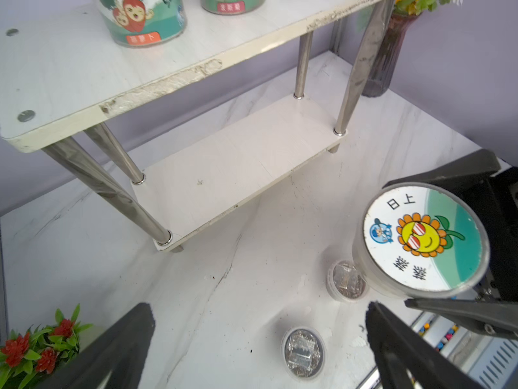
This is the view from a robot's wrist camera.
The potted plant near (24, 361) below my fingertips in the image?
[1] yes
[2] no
[1]
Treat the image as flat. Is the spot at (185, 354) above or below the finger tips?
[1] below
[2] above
[1]
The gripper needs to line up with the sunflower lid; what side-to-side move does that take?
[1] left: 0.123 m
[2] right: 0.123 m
[2]
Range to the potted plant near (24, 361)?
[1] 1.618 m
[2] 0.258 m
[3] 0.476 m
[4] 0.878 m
[2]
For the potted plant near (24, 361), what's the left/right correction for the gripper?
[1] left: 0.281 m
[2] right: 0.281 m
[1]
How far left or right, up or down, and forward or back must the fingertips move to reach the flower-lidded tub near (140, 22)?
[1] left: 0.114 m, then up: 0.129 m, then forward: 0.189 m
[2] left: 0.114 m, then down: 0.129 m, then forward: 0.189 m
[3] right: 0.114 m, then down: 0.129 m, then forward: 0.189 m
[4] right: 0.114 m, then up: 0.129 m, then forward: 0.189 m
[1]
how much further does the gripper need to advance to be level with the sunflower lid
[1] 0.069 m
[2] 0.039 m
[1]
